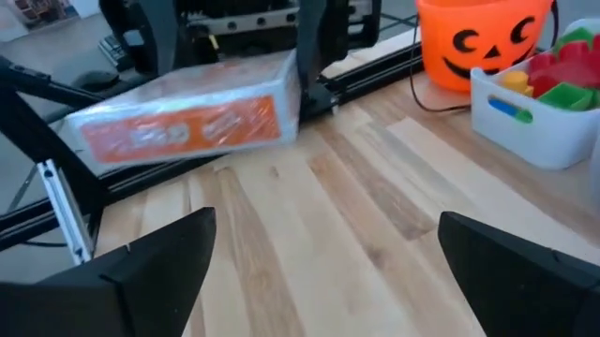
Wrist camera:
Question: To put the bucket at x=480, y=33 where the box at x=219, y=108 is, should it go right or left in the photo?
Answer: left

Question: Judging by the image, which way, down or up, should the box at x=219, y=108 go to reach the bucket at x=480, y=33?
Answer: up

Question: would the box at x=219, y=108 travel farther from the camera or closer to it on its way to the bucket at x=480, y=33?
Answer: farther

